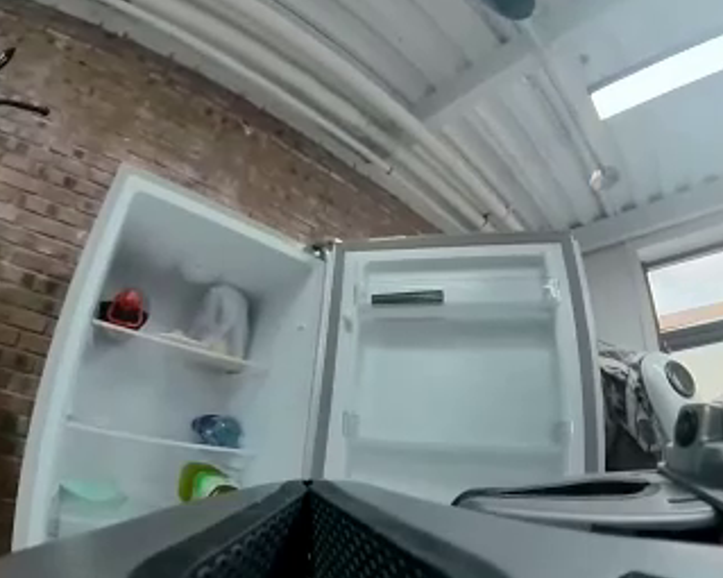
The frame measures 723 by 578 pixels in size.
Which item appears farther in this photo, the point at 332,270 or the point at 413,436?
the point at 332,270

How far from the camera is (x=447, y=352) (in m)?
0.581

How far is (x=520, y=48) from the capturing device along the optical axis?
59.36 inches

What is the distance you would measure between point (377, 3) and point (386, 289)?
5.297ft

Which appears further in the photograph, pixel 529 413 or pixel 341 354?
pixel 341 354

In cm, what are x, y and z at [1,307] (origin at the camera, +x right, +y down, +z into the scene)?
(-102.2, 3.7, 66.0)

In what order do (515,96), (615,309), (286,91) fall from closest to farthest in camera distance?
(286,91) < (515,96) < (615,309)

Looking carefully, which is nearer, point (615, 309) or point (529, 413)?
point (529, 413)

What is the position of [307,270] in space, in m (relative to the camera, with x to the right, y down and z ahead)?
(-0.126, -0.043, 0.789)

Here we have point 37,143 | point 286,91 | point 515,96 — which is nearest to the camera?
point 37,143

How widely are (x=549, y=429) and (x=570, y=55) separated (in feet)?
6.739

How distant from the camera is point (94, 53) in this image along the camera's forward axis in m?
1.020

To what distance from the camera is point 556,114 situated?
1981 mm

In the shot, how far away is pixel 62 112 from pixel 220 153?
0.661 meters

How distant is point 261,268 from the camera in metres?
0.784

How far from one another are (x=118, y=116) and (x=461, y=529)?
5.087 feet

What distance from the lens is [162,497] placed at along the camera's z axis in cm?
71.4

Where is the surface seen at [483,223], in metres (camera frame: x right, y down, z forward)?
(0.886, -0.476, 2.436)

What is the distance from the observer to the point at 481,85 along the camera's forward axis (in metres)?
1.658

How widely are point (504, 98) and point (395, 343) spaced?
199.7 cm

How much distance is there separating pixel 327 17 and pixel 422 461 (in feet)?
6.361

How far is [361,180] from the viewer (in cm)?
201.5

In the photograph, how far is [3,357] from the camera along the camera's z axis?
2.082 feet
